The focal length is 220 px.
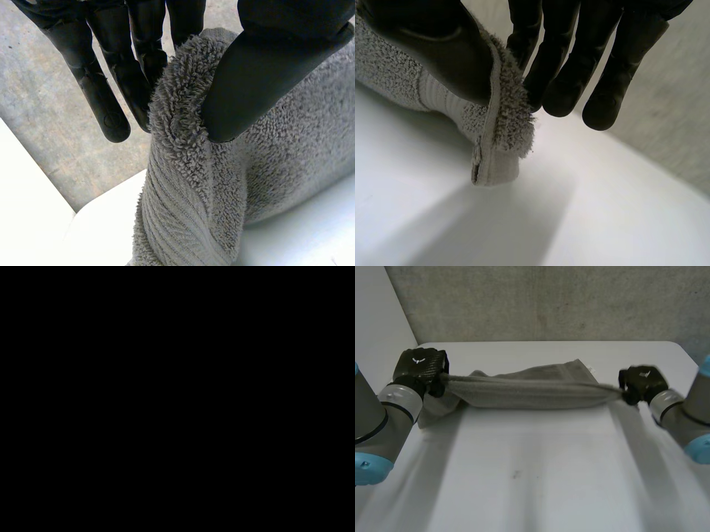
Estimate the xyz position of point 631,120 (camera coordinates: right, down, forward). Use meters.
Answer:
(0.258, -0.026, 0.556)

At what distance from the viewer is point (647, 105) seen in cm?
53.2

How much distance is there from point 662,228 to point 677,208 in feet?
0.32

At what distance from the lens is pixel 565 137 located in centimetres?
43.2

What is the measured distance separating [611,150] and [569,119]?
11.6cm

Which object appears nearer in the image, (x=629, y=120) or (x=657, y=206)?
(x=657, y=206)

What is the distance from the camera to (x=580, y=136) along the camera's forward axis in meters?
0.47

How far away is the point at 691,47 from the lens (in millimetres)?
469

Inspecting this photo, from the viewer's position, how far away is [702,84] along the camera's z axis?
0.48m

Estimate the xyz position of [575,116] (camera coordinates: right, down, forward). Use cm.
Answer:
(11.3, -3.7, 55.3)

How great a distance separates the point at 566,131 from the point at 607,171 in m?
0.11

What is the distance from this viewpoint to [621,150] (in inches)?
20.44

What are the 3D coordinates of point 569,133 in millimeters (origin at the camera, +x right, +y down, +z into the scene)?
(82, 6, 454)

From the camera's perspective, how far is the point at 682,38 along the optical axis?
47.2 centimetres

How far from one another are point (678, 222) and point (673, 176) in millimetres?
207

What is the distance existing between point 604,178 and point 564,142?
0.10m

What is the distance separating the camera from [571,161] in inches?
14.64

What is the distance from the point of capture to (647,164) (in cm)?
51.4

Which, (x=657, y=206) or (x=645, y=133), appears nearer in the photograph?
(x=657, y=206)

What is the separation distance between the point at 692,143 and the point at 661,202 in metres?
0.21

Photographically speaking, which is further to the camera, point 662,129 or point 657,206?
point 662,129
